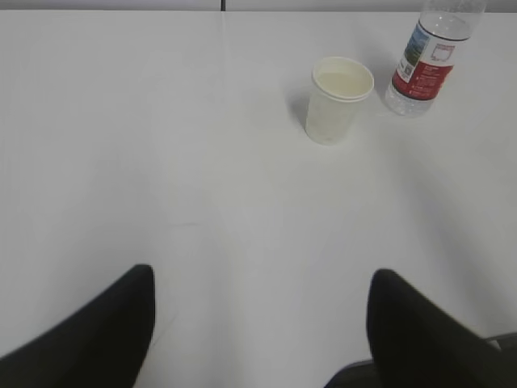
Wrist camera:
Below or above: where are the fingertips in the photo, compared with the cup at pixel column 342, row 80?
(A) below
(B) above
A
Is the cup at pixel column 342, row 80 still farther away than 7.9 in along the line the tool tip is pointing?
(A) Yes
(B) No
A
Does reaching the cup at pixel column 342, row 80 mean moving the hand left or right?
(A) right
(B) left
A
